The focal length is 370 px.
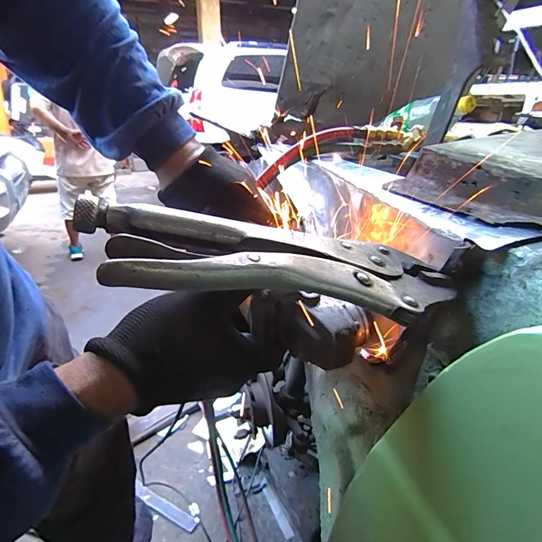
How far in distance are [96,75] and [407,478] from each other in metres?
0.403

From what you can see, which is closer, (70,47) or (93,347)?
(93,347)

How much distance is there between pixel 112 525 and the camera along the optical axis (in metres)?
0.730

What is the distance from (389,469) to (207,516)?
111.9 centimetres

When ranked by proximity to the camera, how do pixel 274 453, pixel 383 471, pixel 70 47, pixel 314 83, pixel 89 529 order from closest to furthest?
pixel 383 471 < pixel 70 47 < pixel 89 529 < pixel 314 83 < pixel 274 453

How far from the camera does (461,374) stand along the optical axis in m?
0.162

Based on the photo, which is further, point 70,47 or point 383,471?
point 70,47

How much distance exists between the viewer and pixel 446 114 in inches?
13.22

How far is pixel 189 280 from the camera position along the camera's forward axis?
0.149 meters

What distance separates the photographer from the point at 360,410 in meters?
0.347

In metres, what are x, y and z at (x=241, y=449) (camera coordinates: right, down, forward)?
(-0.100, 0.609, 1.254)

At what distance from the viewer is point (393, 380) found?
293 mm

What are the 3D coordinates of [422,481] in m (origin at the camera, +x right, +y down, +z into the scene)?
(0.073, 0.102, 0.177)

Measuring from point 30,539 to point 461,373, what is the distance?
1.382 m

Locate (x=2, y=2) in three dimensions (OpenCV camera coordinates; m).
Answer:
(-0.224, -0.224, 0.307)

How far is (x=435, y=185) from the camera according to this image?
0.972ft

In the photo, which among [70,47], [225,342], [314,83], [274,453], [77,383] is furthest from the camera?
[274,453]

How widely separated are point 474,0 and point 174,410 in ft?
4.999

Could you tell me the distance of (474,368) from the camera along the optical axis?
157 millimetres

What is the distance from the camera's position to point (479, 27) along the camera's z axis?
0.291 m

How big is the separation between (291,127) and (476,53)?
2.884 ft

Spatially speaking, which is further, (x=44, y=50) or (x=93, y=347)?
(x=44, y=50)

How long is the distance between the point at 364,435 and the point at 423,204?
0.714 feet
